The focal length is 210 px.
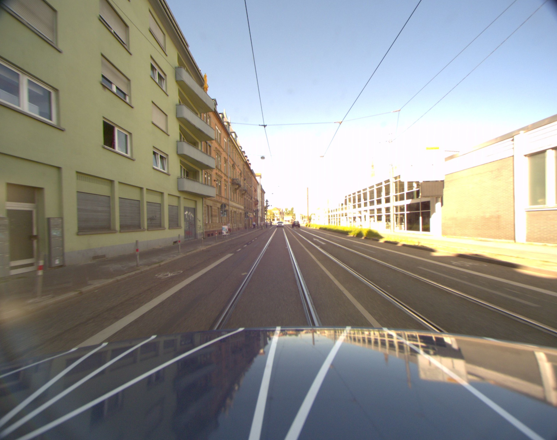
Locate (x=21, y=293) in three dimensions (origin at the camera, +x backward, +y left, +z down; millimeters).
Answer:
(-5102, 6382, 1831)

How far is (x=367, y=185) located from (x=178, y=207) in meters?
24.6

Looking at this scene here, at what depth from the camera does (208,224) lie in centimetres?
2170

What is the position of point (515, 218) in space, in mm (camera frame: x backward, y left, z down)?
(-10883, -12429, -67)

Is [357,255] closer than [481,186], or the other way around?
[357,255]

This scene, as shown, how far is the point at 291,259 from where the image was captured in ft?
30.1

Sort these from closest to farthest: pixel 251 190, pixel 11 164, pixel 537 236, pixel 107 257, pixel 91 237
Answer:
1. pixel 11 164
2. pixel 91 237
3. pixel 107 257
4. pixel 537 236
5. pixel 251 190

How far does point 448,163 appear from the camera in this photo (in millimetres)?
15227

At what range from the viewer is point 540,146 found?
32.4 ft

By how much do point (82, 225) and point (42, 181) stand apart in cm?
203

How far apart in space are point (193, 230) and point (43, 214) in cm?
1165

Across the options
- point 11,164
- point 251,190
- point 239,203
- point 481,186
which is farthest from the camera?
point 251,190

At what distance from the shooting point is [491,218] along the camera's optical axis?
12.2m

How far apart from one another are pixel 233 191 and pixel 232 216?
13.1 feet

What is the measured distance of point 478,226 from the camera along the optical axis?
1298cm

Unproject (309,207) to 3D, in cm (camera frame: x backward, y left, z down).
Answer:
(-6848, -992, -414)

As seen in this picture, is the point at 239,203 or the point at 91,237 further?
the point at 239,203

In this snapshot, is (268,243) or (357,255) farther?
(268,243)

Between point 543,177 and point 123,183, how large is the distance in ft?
66.1

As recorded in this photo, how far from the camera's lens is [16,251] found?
6.31 m

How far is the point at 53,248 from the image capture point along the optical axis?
276 inches

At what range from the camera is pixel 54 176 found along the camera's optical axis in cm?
718

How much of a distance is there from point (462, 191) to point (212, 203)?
21802mm
